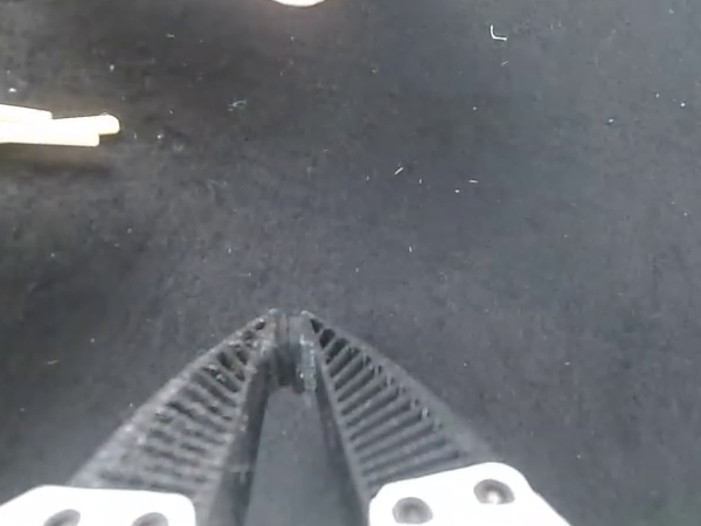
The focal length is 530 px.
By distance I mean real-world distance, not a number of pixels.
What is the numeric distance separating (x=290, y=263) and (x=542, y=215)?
0.295ft

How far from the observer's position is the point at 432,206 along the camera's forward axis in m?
0.18

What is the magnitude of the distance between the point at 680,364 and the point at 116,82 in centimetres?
21.0

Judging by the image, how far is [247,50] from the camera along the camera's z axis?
7.39 inches

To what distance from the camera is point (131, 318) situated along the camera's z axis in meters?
0.16

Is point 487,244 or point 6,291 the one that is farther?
point 487,244

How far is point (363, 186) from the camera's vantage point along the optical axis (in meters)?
0.18

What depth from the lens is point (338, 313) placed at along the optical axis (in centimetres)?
16.6

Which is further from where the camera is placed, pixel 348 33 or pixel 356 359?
pixel 348 33

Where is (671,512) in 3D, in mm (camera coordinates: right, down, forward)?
(98, 76, 165)

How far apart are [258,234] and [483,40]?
0.12 meters

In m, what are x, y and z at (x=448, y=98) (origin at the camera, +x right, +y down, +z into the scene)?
(0.036, -0.060, 0.195)

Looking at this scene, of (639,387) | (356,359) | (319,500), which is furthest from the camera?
(639,387)

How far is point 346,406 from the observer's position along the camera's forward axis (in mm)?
100

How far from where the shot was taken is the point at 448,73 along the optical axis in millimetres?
198

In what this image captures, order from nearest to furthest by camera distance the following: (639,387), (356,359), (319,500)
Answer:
(356,359) → (319,500) → (639,387)

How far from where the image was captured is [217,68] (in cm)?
18.4

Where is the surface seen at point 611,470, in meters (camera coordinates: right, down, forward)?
(0.080, 0.063, 0.166)

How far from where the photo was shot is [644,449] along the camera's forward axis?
0.555ft

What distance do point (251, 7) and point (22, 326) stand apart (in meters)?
0.13

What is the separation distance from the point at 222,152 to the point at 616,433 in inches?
6.07

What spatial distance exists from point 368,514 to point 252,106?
0.468 ft
